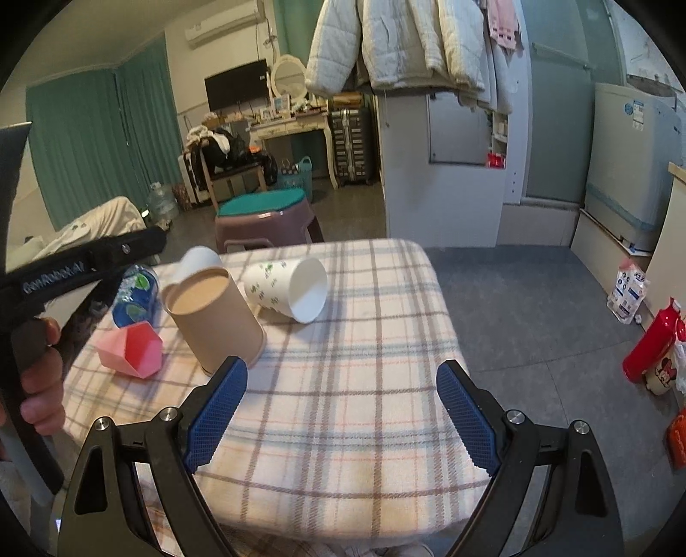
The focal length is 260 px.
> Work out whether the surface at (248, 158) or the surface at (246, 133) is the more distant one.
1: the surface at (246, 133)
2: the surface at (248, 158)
1
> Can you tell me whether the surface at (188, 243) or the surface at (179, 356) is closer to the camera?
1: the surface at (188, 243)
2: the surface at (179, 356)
2
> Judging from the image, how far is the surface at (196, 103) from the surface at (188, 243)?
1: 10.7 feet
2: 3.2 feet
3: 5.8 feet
3
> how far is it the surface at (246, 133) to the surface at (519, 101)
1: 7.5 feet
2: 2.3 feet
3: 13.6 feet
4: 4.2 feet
1
